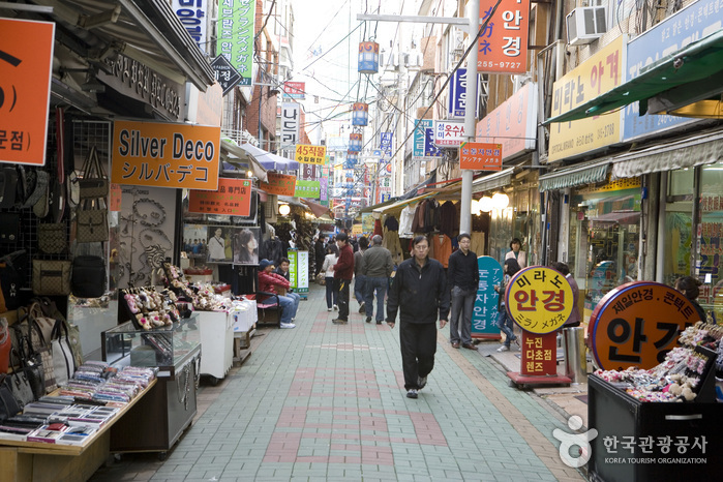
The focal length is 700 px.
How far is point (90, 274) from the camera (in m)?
6.133
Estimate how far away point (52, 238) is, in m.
6.113
